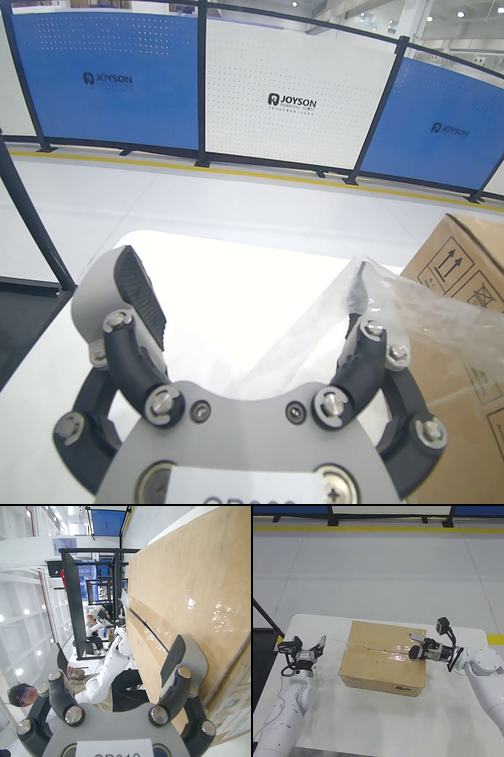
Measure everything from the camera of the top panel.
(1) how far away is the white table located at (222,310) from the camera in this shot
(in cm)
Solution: The camera is 27.6 centimetres from the white table located at (222,310).
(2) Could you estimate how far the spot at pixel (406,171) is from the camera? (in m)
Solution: Somewhere near 2.233 metres.
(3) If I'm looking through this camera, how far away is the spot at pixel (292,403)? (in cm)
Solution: About 6.8 centimetres.
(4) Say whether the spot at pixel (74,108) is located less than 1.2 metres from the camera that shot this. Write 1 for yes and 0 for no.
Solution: 0
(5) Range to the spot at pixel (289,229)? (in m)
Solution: The depth is 1.517 metres.
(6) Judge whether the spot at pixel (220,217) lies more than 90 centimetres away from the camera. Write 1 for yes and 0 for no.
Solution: 1
